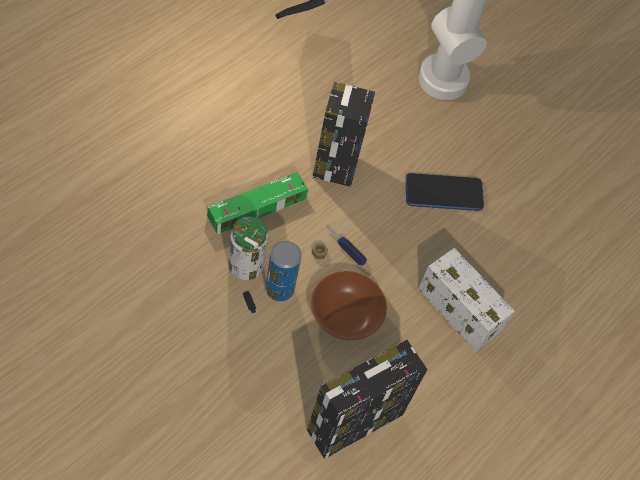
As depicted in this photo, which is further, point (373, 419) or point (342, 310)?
point (342, 310)

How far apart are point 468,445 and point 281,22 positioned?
3.183 ft

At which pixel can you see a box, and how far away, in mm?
(342, 133), 1822 mm

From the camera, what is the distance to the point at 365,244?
1901 mm

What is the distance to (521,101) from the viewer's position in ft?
6.942

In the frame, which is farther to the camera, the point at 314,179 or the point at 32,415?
the point at 314,179

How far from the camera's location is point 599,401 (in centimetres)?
179.7

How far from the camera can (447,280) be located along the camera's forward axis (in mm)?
1778

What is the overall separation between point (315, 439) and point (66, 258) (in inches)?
21.71

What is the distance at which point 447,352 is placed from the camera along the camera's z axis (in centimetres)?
181.0

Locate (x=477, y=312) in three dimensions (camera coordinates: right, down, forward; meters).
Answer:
(0.272, 0.125, 1.753)

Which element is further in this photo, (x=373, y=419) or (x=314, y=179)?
(x=314, y=179)

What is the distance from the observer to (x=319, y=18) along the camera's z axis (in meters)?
2.165

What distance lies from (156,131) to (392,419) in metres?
0.722

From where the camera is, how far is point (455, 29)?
76.48 inches

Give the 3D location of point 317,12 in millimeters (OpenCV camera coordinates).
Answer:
(-5, -486, 2173)

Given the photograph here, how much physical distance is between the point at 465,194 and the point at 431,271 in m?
0.249

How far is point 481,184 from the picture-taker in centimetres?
198.9
